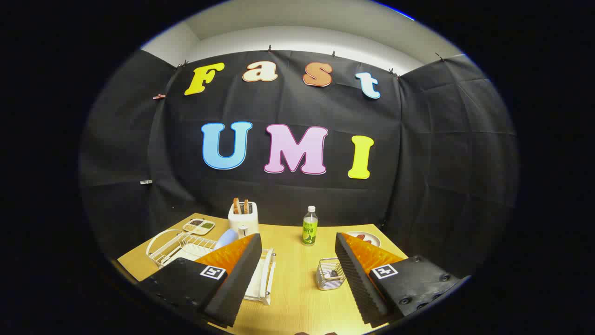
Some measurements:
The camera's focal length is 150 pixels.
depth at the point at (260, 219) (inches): 33
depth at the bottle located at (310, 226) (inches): 23
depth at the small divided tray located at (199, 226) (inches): 24
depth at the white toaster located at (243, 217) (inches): 21
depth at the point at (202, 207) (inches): 31
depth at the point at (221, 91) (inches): 28
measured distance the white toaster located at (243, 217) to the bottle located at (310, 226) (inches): 10
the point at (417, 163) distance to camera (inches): 33
